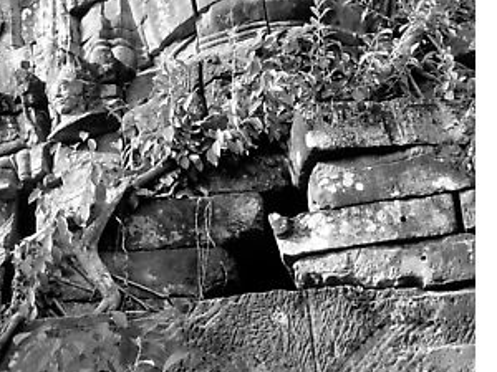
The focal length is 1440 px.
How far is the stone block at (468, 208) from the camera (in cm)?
634.4
